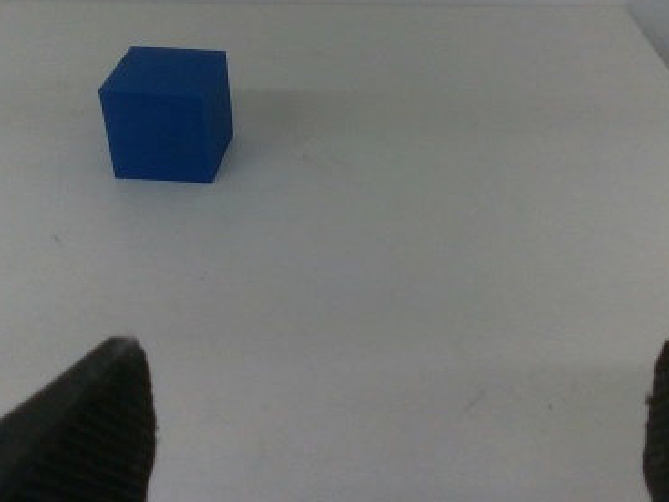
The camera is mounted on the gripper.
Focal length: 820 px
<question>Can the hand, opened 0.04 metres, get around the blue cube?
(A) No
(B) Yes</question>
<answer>A</answer>
